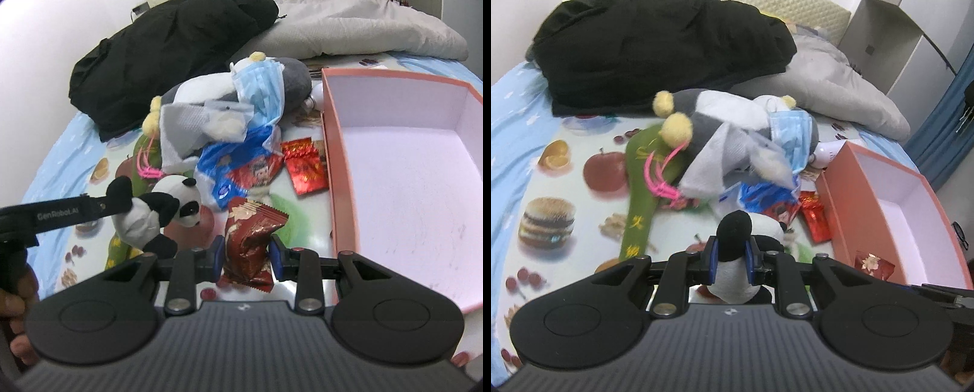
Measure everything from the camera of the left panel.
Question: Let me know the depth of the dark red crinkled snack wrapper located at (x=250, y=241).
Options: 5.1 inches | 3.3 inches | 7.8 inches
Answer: 5.1 inches

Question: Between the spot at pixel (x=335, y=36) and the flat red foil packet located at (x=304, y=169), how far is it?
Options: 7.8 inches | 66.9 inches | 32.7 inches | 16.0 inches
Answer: 16.0 inches

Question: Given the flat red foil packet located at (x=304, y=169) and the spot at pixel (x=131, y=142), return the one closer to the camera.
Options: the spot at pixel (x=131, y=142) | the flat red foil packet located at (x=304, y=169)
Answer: the flat red foil packet located at (x=304, y=169)

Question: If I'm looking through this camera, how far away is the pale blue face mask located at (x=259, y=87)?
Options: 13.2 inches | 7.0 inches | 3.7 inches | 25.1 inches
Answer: 13.2 inches

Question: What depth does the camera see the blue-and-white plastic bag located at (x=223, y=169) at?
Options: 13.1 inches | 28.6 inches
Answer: 13.1 inches

